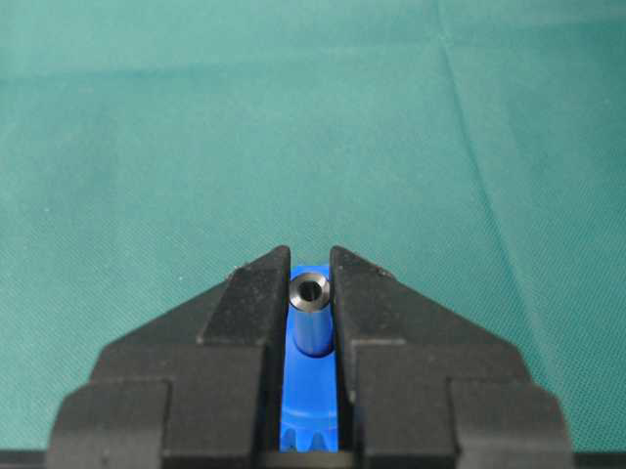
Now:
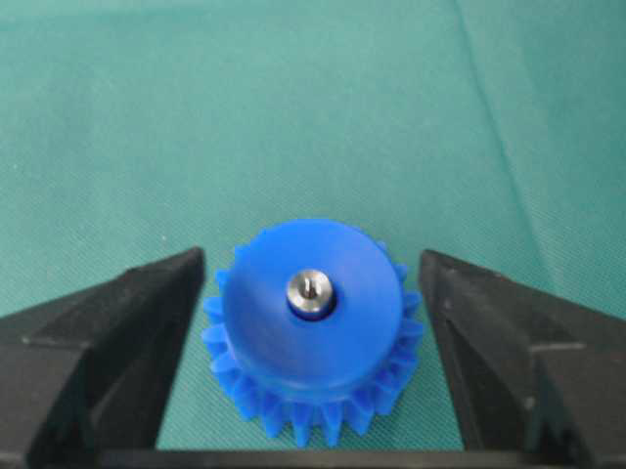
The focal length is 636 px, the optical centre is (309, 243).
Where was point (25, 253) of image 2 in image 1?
[56, 290]
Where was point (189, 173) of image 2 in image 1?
[204, 219]
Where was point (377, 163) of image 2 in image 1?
[374, 213]
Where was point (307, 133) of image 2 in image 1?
[312, 184]
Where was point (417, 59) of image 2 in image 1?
[412, 118]
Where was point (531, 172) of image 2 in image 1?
[514, 224]
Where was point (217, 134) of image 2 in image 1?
[230, 184]
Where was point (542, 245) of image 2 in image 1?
[522, 291]
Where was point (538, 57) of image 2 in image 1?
[522, 118]
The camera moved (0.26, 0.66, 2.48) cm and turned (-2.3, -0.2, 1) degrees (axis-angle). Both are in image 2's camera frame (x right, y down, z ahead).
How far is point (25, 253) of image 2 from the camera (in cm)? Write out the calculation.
Match in image 1: (56, 290)
Lens distortion: small
Without the rotation = (56, 290) rotated by (2.3, 0.2, -1) degrees = (60, 269)
Parallax in x = 60 - 25 = 35 px
Pixels from centre = 60 - 309 = -249 px
Depth = (focal length · move right - pixels from centre · move ahead) / parallax = (636 · 0.26 - (-249) · 2.48) / 35 = (165.36 - (-617.52)) / 35 = 782.88 / 35 = 22.4 cm
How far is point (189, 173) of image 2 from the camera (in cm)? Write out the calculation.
Match in image 1: (204, 219)
Lens distortion: small
Without the rotation = (204, 219) rotated by (2.3, 0.2, -1) degrees = (205, 195)
Parallax in y = 195 - 173 = 22 px
Pixels from centre = 195 - 243 = -48 px
Depth = (focal length · move down - pixels from centre · move ahead) / parallax = (636 · 0.66 - (-48) · 2.48) / 22 = (419.76 - (-119.04)) / 22 = 538.8 / 22 = 24.5 cm
